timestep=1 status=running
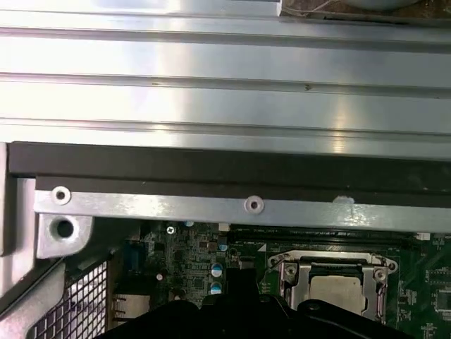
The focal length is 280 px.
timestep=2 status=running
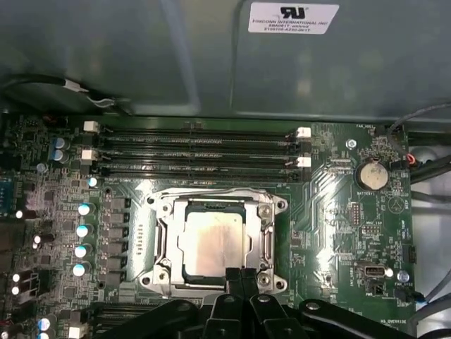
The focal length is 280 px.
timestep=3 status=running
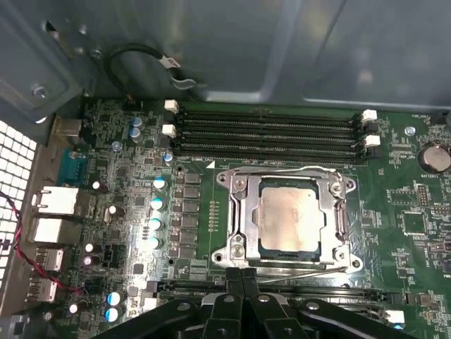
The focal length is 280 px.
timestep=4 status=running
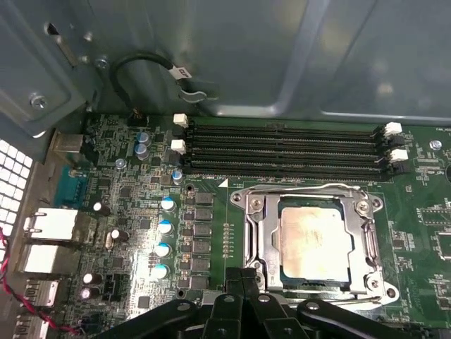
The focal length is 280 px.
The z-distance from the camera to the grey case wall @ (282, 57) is 159 millimetres.
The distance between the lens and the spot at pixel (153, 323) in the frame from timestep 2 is 96 millimetres.
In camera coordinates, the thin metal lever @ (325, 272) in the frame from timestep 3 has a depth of 186 millimetres.
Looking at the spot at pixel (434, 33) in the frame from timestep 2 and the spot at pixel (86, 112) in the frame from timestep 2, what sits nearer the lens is the spot at pixel (434, 33) in the frame from timestep 2.
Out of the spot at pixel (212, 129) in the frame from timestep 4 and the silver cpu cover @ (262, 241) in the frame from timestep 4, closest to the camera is the silver cpu cover @ (262, 241) in the frame from timestep 4.
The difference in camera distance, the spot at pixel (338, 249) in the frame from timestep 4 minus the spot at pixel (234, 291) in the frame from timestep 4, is 41 millimetres.
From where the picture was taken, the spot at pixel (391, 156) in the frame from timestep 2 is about 206 millimetres away.
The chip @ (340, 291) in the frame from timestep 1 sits 211 millimetres from the camera.
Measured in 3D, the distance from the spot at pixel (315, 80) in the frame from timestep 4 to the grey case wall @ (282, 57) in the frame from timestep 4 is 29 millimetres.
